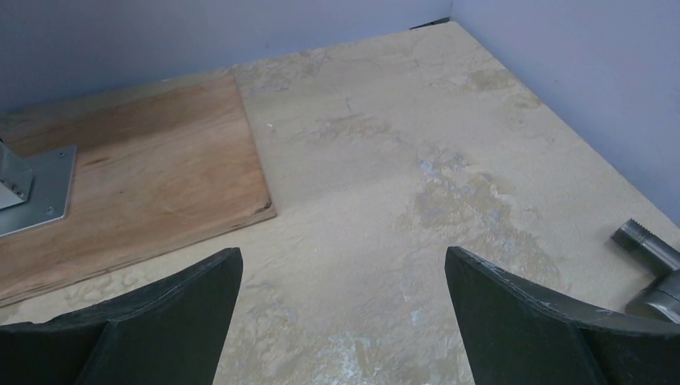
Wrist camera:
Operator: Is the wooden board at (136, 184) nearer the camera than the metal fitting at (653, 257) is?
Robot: no
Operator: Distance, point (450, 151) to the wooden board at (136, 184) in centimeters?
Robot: 29.1 cm
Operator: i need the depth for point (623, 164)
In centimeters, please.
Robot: 30.2 cm
